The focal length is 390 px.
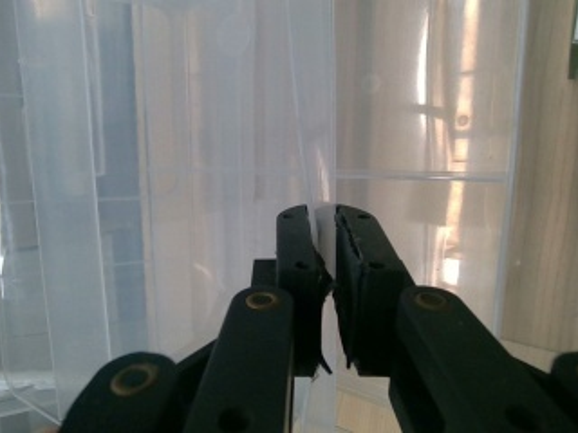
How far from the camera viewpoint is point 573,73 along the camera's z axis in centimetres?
20.9

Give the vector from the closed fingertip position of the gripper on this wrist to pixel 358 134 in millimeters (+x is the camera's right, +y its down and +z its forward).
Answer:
(44, -69, 182)

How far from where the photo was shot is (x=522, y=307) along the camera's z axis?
25.3 centimetres

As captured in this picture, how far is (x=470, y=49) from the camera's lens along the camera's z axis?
0.807 ft

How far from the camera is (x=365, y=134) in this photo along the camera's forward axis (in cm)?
29.3

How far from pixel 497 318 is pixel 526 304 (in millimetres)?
21

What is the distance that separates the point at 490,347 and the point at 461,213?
222 millimetres

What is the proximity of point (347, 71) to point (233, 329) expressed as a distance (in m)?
0.266

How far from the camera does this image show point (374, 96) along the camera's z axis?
0.285 metres

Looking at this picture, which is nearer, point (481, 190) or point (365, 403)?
point (481, 190)

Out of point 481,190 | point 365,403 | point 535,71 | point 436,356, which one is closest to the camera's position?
point 436,356

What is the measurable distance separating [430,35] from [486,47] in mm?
36

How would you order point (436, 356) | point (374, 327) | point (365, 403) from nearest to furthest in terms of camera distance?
1. point (436, 356)
2. point (374, 327)
3. point (365, 403)

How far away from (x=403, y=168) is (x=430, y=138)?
0.091ft

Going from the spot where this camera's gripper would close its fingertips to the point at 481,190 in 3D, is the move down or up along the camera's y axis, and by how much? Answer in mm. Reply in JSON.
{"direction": "up", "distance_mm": 24}

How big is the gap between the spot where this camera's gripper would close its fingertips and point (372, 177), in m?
0.193

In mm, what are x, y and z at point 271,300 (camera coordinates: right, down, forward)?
(-3, 16, 73)

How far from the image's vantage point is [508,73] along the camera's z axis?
23.7 cm

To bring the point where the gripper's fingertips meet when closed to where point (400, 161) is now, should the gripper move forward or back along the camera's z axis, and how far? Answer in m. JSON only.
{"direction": "forward", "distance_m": 0.168}

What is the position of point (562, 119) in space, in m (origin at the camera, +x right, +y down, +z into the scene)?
(0.157, -0.056, 0.226)

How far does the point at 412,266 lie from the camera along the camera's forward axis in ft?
0.948

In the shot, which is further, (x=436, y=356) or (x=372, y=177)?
(x=372, y=177)

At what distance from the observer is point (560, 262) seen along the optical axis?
0.237 m

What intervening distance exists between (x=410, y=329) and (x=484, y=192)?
217mm

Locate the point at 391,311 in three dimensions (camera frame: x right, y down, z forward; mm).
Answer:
(20, 19, 79)

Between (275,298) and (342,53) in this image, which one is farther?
(342,53)

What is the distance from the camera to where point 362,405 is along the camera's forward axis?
33.3 cm
